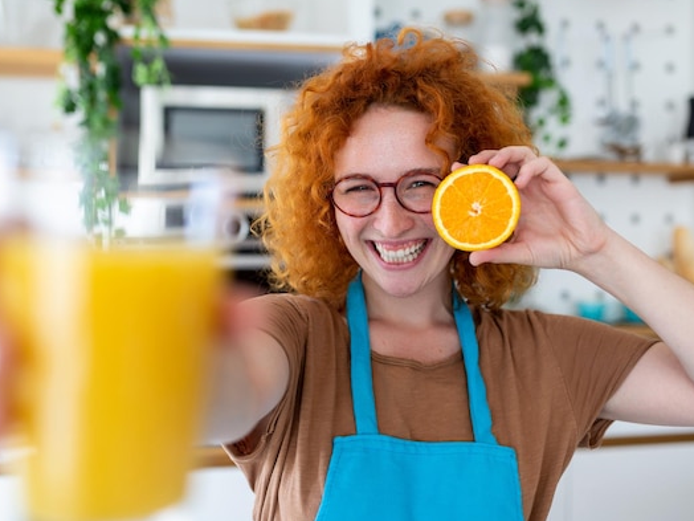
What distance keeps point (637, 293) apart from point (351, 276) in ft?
1.79

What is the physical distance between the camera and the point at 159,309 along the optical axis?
1.44ft

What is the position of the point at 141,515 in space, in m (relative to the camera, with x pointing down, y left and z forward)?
(0.14, 0.12, 0.44)

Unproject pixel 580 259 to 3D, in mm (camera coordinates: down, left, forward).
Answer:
(-2, -381, 1258)

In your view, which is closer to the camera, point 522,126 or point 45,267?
point 45,267

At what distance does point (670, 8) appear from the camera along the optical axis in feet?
12.1

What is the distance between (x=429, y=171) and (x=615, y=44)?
8.88 feet

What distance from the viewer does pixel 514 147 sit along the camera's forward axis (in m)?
1.23

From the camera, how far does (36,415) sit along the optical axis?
420mm

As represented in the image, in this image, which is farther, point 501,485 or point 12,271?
point 501,485

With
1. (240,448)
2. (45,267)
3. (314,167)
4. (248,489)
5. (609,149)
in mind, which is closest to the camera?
(45,267)

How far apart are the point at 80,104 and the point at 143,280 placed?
2012 millimetres

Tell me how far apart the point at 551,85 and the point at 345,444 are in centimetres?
243

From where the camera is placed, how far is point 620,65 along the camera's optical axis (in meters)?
3.62

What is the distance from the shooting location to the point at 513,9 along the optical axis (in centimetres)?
342

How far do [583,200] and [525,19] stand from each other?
233 centimetres

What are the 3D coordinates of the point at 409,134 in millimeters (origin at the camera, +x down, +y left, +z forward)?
(-213, -107, 1312)

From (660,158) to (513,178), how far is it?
2675mm

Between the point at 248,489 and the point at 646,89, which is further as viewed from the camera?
the point at 646,89

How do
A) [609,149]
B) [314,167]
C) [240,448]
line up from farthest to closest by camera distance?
[609,149] > [314,167] > [240,448]

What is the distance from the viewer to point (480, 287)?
5.07 feet

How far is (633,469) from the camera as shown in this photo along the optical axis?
266 centimetres

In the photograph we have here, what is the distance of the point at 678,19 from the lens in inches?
145
